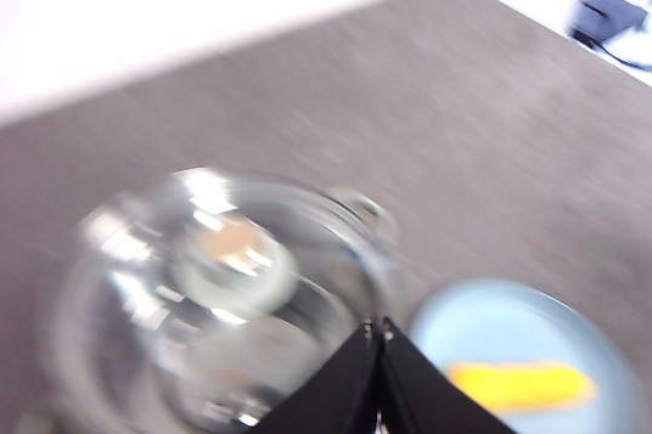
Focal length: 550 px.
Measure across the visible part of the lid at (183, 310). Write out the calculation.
Physical size ≈ 23.6 cm
Edges: (62, 401), (332, 199)
Apparent size = sqrt((332 - 62)^2 + (401 - 199)^2) = 337 px
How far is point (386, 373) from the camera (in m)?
0.103
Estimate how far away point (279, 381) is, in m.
0.428
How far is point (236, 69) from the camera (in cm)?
79.5
